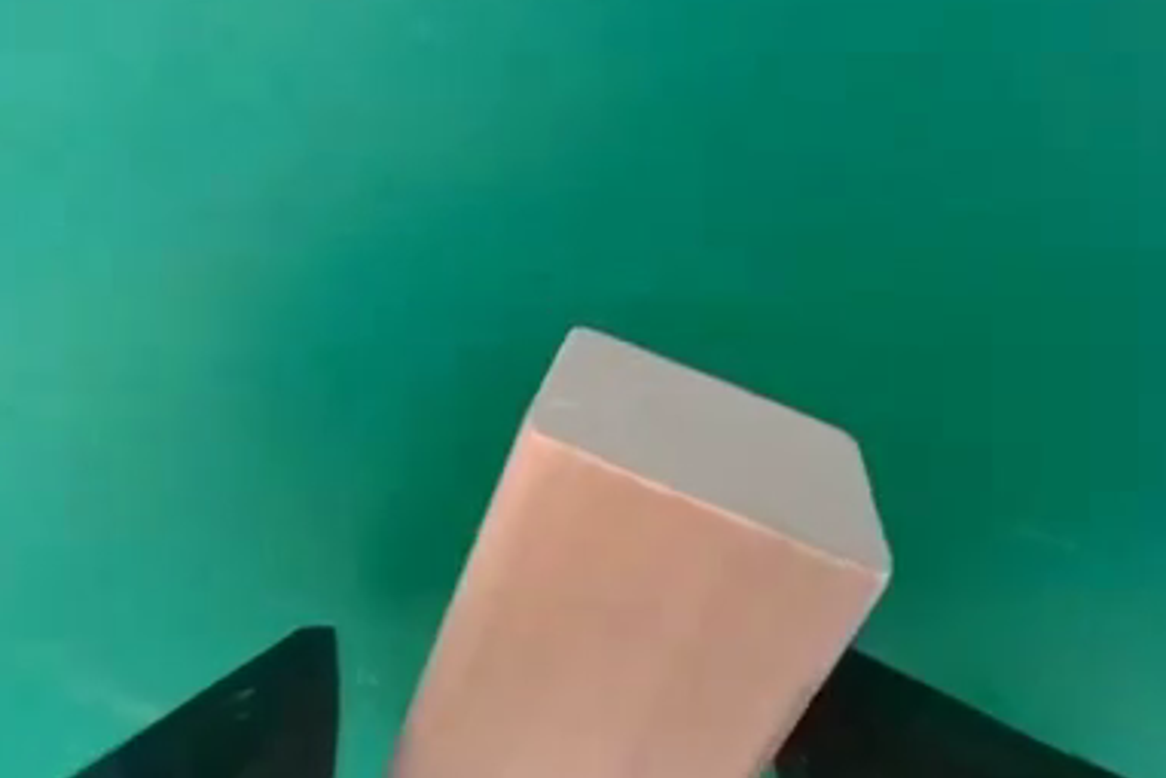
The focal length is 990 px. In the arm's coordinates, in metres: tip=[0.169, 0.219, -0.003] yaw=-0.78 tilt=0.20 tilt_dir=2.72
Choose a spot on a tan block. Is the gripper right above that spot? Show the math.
Tan block: at (654, 642)
Where the gripper would land: (554, 686)
Offset right in the image ~ 0.010 m
Offset up in the image ~ 0.020 m
Image right, in the arm's axes = (cos(yaw), sin(yaw)) = (cos(-0.78), sin(-0.78)) = (0.711, -0.703)
Image up, in the arm's axes = (-sin(yaw), cos(yaw)) = (0.703, 0.711)
Move = offset right * image right + offset up * image up = 0.010 * (0.711, -0.703) + 0.020 * (0.703, 0.711) = (0.021, 0.007) m
New position = tip + move = (0.169, 0.219) + (0.021, 0.007) = (0.190, 0.226) m
Distance to move = sqrt(0.021**2 + 0.007**2) = 0.022 m
Lined up (within 0.02 m)? 0.022 >= 0.02, so no
